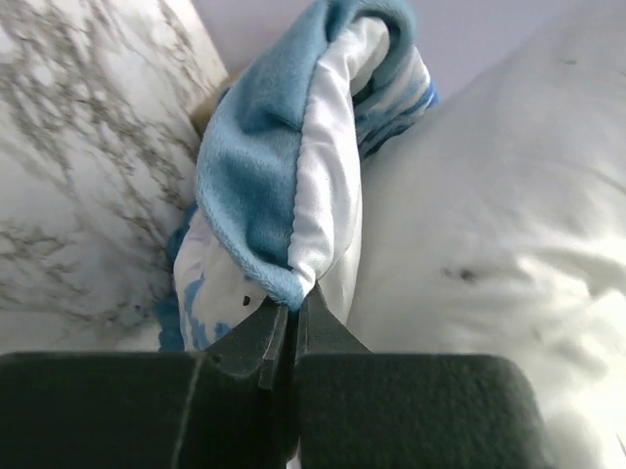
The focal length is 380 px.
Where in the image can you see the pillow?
(489,244)

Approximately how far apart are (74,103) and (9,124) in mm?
81

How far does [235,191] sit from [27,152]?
32.7cm

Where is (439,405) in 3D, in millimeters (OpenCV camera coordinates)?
(10, 13, 31)

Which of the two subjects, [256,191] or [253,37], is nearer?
[256,191]

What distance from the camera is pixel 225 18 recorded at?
0.67 meters

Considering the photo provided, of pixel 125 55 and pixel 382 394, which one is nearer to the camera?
pixel 382 394

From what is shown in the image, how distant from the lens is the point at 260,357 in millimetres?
76

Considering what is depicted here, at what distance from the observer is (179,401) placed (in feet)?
0.11

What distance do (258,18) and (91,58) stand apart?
33.6 centimetres

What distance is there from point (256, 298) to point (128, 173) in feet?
1.36

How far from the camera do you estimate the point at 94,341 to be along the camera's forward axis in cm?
39.7

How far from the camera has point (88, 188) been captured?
409 millimetres

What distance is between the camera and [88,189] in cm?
40.9

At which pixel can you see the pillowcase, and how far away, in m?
(293, 186), 0.137 m

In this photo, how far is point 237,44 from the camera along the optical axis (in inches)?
27.89

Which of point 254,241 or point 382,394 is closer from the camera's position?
point 382,394

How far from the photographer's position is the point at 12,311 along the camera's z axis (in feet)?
1.06

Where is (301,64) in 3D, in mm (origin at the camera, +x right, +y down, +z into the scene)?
(-6, -68, 150)
